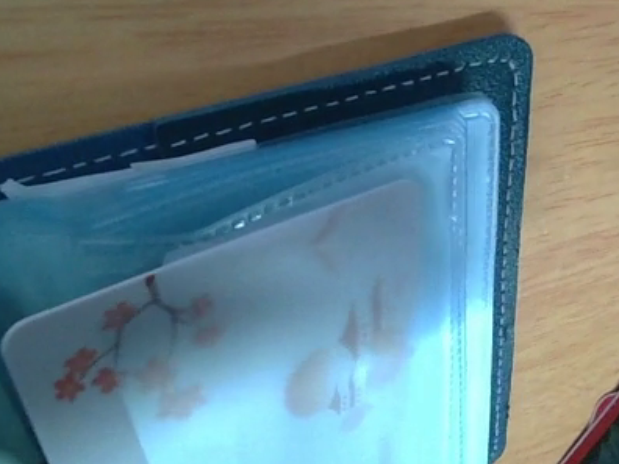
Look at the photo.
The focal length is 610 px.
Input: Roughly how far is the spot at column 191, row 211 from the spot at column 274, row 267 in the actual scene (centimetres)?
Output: 1.3 cm
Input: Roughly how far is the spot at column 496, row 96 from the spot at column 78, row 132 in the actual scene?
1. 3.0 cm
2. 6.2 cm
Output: 2
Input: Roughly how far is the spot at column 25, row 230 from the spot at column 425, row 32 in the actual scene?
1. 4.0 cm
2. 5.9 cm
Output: 2
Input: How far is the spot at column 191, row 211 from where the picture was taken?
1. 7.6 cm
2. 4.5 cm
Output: 1
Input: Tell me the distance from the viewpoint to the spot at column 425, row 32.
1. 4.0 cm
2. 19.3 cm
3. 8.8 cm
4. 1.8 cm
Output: 3
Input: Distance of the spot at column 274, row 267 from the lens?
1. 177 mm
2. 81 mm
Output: 2
